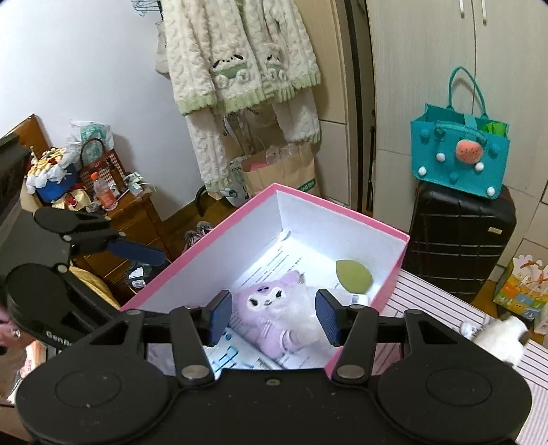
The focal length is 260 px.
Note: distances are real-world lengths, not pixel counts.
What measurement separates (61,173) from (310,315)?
1095 mm

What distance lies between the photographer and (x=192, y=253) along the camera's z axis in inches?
12.09

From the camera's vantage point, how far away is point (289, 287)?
33.2 centimetres

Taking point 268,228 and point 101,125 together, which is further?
point 101,125

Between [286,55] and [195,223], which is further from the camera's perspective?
[195,223]

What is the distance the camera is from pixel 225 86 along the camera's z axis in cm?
77.4

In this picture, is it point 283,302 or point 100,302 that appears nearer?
point 100,302

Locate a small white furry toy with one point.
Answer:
(502, 338)

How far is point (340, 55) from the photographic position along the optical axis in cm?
88.3

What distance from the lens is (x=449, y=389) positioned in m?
0.040

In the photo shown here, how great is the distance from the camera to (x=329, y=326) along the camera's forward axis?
108 mm

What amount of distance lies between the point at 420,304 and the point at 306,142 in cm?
98.1

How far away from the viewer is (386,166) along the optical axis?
0.961 metres

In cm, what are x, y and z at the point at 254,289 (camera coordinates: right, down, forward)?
(-2.5, 8.7, 33.3)

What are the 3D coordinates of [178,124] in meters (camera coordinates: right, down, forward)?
(-0.542, -0.565, 1.360)

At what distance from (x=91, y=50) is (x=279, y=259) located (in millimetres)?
1325

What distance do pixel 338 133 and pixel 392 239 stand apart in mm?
980

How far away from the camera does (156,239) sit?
1.113 metres
